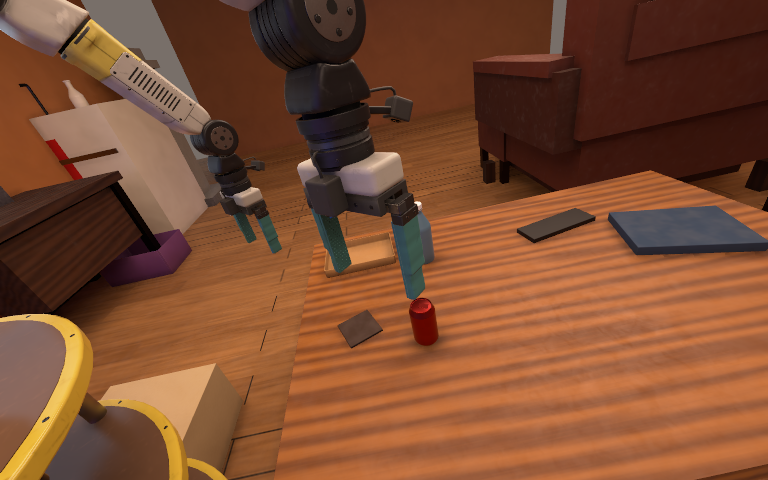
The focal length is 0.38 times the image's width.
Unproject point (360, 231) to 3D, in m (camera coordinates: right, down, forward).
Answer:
(-0.182, -0.066, 2.401)

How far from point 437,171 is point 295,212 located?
1.483m

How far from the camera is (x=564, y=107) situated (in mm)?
1489

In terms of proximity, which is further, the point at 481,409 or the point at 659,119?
the point at 659,119

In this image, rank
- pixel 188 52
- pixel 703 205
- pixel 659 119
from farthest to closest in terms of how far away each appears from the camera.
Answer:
pixel 188 52 → pixel 659 119 → pixel 703 205

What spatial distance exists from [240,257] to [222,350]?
973mm

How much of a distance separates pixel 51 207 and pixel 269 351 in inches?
58.84

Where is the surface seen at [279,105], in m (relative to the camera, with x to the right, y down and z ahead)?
(-1.859, -2.393, 5.509)

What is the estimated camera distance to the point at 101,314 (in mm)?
2104

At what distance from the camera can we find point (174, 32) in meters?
4.844

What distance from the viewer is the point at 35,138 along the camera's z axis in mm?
2408

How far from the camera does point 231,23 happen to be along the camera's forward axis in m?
4.862

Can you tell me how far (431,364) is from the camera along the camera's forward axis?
743 millimetres

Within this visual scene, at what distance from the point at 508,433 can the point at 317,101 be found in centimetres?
65.2

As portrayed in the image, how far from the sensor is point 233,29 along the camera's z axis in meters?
4.902

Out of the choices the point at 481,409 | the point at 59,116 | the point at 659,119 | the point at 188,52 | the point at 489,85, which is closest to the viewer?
the point at 481,409

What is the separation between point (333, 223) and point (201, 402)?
3.452ft

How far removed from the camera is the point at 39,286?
1.627 meters

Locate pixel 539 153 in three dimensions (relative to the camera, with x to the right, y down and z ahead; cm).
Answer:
(100.5, -55.9, 200.1)

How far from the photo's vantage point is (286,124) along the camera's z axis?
5.676 meters

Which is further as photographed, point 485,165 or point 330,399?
point 485,165

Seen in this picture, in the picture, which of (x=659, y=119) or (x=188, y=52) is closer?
(x=659, y=119)

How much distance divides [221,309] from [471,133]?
3.630m
